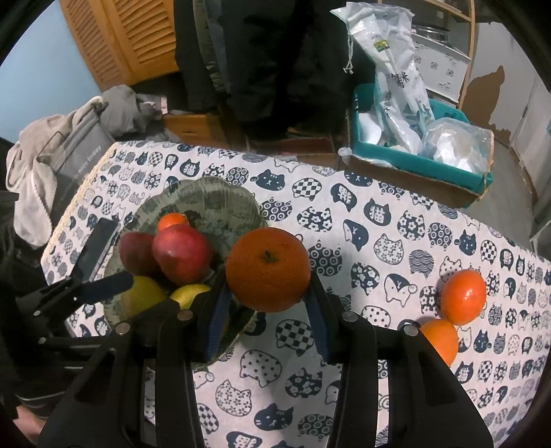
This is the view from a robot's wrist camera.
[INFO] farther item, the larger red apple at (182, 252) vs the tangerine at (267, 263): The larger red apple
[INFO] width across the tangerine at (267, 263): 0.041 m
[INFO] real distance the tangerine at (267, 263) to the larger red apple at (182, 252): 0.140 m
